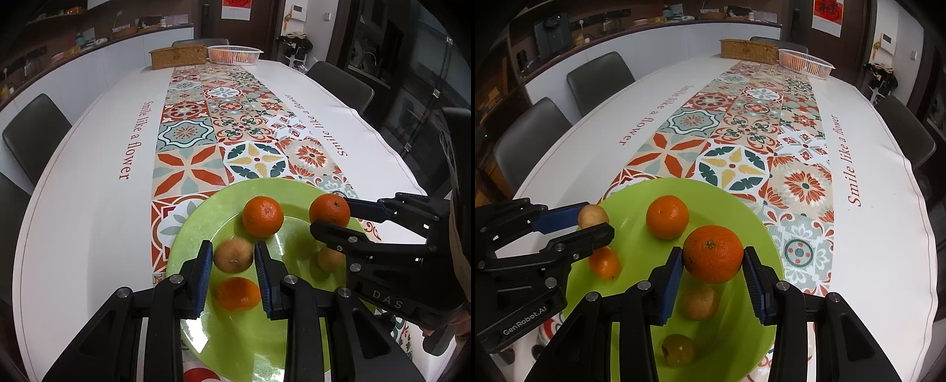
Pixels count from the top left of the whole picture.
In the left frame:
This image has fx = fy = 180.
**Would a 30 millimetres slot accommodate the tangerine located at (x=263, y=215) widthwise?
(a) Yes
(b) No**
(b)

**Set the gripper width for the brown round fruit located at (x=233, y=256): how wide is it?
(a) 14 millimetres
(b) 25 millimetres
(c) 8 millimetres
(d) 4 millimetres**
(b)

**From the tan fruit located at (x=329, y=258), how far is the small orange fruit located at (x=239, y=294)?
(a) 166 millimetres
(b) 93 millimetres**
(b)

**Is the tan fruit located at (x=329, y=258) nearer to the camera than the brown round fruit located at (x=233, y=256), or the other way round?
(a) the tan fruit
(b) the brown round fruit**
(b)

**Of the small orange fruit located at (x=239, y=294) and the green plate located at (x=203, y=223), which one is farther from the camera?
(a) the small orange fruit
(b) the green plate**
(b)

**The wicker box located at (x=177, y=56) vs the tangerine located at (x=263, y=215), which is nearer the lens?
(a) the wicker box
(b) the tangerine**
(b)

